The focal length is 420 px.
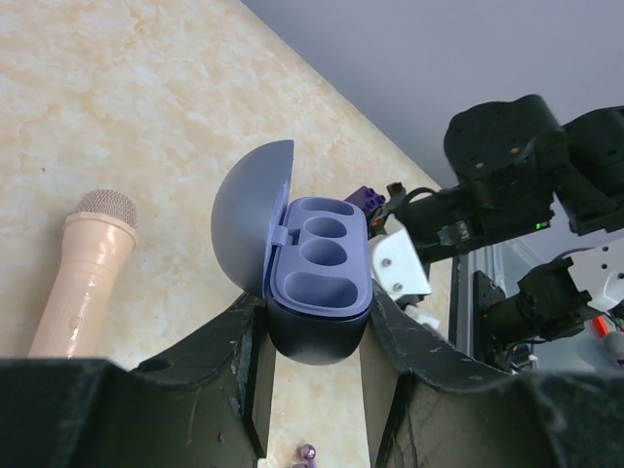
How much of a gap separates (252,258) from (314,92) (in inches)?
23.27

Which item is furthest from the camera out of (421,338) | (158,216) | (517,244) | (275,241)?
(517,244)

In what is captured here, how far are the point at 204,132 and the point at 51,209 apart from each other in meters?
0.19

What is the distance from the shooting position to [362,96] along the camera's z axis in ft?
2.53

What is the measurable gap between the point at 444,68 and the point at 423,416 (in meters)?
0.74

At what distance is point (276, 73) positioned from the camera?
2.026 feet

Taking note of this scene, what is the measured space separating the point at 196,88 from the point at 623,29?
0.61 metres

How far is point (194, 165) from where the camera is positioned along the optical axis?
42.8cm

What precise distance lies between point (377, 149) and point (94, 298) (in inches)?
20.45

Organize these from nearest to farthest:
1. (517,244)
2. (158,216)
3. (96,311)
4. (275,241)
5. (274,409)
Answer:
(275,241) < (96,311) < (274,409) < (158,216) < (517,244)

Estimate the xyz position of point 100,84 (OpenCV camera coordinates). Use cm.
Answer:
(-20.4, -14.5, 40.6)

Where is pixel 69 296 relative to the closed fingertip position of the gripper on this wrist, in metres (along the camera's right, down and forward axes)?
(-0.154, 0.020, 0.115)

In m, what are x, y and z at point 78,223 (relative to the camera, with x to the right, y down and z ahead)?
(-0.158, -0.007, 0.284)

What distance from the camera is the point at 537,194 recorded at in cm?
30.0

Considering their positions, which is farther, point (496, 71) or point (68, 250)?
point (496, 71)

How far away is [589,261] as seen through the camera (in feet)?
1.62

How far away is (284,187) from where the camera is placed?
4.70 inches

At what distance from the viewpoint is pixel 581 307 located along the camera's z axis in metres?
0.49

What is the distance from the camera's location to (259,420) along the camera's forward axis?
0.378ft

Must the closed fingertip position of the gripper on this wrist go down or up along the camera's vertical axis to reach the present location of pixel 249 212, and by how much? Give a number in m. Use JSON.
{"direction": "up", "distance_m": 0.025}

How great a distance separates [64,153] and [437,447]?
0.38 metres

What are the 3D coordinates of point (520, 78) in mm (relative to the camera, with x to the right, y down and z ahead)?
(341, -255, 683)

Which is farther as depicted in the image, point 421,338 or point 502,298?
point 502,298

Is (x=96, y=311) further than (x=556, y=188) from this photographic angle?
No

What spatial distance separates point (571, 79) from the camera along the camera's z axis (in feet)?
2.18

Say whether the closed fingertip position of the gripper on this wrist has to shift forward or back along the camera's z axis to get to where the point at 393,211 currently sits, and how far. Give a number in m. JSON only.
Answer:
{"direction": "forward", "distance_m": 0.194}

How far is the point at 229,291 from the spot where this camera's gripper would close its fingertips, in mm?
243
